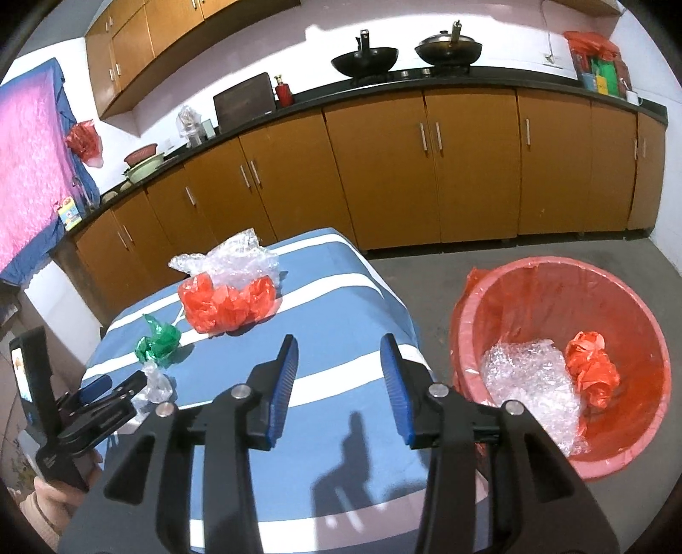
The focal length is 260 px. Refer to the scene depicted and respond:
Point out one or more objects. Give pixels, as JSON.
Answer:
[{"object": "red bin", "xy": [630, 451]}, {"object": "red bag", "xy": [592, 370]}]

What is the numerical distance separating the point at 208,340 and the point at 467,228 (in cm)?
106.5

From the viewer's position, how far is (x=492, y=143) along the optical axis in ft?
2.540

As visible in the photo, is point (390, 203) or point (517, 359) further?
point (390, 203)

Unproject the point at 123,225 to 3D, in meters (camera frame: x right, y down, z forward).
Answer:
(-1.181, -0.289, 1.053)

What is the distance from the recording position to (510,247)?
1.032 meters

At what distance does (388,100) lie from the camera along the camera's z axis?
2.533 feet

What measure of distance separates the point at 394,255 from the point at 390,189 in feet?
1.126

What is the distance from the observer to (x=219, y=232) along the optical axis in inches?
50.36

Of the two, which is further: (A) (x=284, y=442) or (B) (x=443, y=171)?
(B) (x=443, y=171)

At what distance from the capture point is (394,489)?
131 mm

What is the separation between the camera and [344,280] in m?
0.330

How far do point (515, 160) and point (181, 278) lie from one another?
190.8cm

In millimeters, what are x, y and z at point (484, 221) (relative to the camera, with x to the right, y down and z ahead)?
(622, -243, 988)

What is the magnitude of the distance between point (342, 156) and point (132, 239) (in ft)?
3.964

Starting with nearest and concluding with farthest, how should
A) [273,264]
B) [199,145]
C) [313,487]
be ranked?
[313,487] < [273,264] < [199,145]

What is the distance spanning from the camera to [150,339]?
273mm

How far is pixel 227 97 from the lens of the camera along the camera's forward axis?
4.124 ft
